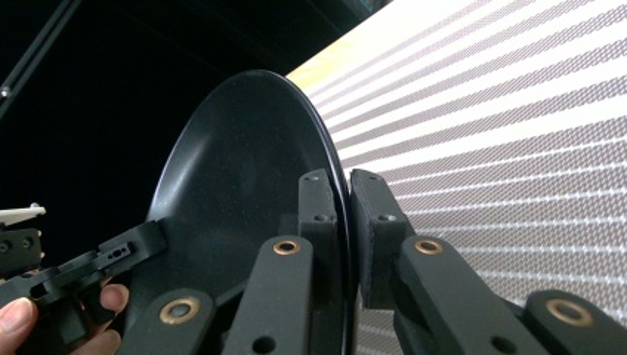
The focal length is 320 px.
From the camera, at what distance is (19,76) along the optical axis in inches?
36.41

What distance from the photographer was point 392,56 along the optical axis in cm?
30.6

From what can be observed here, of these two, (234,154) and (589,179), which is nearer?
(589,179)

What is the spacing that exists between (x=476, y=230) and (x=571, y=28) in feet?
0.423

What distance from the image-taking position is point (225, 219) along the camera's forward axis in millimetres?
192

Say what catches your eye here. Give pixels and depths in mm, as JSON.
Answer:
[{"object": "black plate", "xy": [237, 193], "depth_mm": 189}, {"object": "striped mat", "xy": [503, 148], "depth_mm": 187}]

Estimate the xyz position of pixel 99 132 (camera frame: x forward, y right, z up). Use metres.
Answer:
(1.081, -0.721, 0.152)

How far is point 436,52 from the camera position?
0.859 ft

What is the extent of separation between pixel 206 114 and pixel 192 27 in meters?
1.226

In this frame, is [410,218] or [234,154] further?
[410,218]

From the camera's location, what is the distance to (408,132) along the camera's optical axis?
0.249 m

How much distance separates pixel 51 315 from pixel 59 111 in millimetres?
1055

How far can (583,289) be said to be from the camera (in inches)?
5.36

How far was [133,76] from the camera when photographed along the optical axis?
3.712 feet

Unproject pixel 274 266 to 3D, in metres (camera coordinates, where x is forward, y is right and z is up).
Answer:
(0.062, -0.007, -0.017)

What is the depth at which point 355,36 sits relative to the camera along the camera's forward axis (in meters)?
0.376

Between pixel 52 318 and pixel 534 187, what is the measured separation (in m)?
0.299

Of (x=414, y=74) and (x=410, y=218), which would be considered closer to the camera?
(x=410, y=218)
